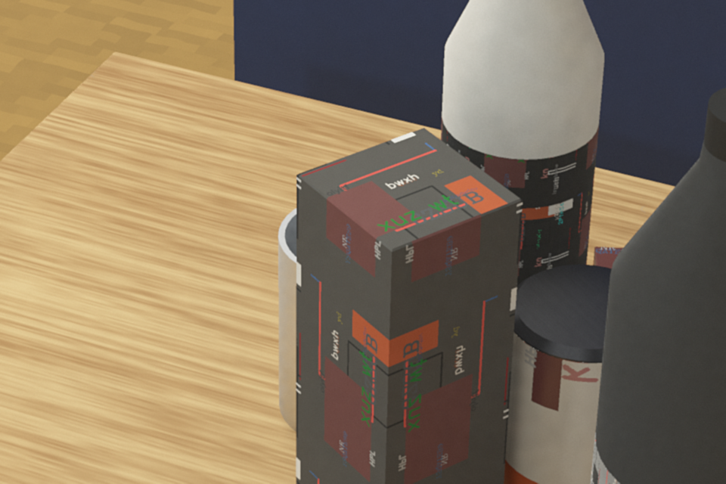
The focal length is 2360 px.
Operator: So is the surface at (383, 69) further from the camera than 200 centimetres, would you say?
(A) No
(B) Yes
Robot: A
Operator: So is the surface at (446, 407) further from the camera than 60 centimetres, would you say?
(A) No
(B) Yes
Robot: B
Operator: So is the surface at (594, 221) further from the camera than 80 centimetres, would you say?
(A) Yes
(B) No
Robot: A
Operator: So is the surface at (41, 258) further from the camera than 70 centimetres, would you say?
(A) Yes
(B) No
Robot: A
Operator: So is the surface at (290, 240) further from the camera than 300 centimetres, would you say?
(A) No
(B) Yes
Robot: A
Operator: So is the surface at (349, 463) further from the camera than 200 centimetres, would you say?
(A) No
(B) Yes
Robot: A
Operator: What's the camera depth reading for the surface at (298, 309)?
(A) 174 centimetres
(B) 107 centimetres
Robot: B
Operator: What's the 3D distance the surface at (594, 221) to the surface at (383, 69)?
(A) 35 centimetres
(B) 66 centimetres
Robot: A
